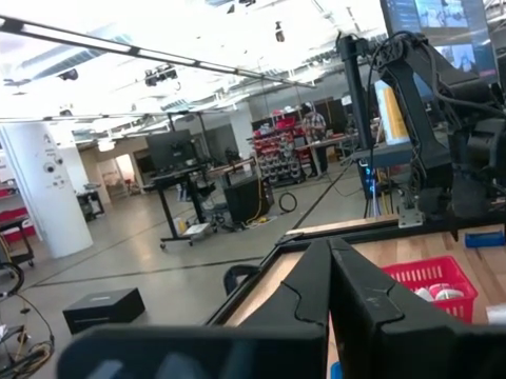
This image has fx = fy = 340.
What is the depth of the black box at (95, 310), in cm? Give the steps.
Physical size: about 61.5 cm
Edge pixels: (65, 317), (142, 301)
Size in the image = sqrt((142 - 65)^2 + (317 - 301)^2) = 79 px
Distance from the camera = focal length * physical size / size in the image = 340 * 61.5 / 79 = 264.7 cm
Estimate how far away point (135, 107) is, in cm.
532.2
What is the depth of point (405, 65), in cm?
70.4
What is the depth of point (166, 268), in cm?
357.7
